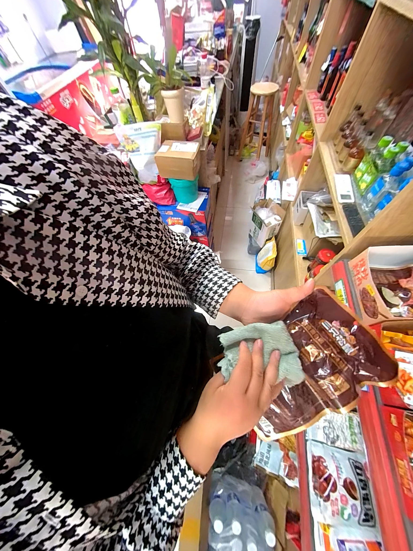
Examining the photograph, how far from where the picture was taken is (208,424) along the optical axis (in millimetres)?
231

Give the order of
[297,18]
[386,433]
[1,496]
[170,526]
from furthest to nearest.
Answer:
[297,18], [386,433], [170,526], [1,496]

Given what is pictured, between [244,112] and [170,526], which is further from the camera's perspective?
[244,112]

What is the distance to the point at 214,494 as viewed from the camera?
69.1cm

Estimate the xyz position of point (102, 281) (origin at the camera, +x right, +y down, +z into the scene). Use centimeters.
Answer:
(-10.8, 0.7, 18.3)

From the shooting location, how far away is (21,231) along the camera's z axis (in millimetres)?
137

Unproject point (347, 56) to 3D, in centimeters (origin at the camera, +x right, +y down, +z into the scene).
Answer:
(60.6, -94.4, 76.0)

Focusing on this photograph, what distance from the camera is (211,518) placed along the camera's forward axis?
63.8 cm

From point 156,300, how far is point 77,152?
166mm

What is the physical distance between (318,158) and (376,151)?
324mm

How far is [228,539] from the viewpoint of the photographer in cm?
59.9

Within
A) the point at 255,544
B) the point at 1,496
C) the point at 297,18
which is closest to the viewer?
the point at 1,496

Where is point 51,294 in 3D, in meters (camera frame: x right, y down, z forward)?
(-0.130, 0.016, 0.148)

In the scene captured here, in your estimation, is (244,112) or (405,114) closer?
(405,114)

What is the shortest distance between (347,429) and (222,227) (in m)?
1.800

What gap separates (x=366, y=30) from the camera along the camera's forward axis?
54.1 cm

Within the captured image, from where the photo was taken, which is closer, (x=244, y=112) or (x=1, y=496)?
(x=1, y=496)

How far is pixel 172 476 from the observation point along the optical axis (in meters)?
0.224

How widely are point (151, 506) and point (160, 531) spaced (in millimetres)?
27

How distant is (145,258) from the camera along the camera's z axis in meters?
0.226

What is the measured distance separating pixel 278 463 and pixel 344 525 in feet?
0.852

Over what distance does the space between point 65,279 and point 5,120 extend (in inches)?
5.09

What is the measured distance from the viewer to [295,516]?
65.8cm
